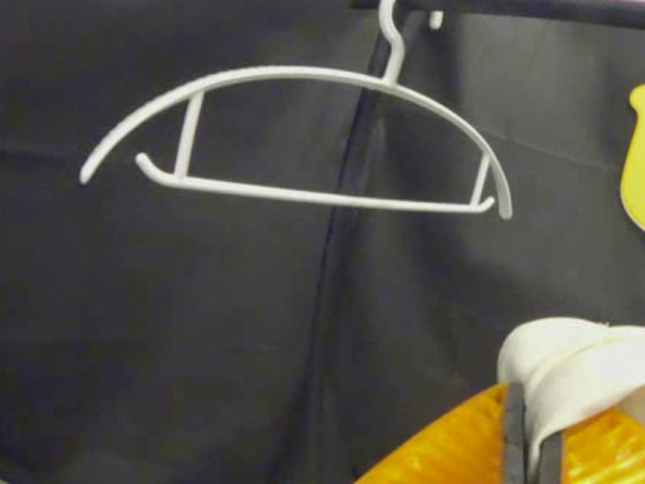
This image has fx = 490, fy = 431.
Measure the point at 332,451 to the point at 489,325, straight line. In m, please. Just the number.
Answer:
0.620
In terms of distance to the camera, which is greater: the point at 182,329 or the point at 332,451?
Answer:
point at 332,451
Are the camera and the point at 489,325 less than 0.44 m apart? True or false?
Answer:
false
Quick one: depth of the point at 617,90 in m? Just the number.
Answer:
0.712
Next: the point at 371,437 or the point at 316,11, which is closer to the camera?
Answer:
point at 316,11
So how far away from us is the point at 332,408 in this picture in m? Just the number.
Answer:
1.139
